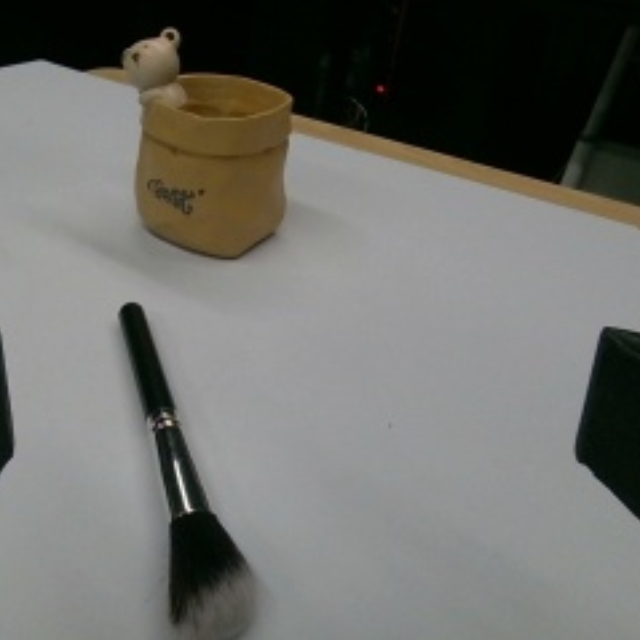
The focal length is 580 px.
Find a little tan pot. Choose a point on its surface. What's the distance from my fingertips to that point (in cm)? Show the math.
Where the fingertips would meet: at (285, 355), depth ≈ 11.2 cm
Little tan pot: at (215, 140), depth ≈ 27.5 cm
Forward = object depth - fingertip depth = 27.5 - 11.2 = 16.3 cm
Right of the fingertips ≈ -2.0 cm
Down from the fingertips ≈ -9.2 cm
Straight-line distance = √(forward² + right² + down²) = √(16.3² + (-2.0)² + (-9.2)²) = 18.8 cm
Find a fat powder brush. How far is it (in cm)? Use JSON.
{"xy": [210, 577], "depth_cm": 15.0}
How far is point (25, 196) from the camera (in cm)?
37.0
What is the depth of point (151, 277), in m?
0.298
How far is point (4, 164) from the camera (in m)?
0.411
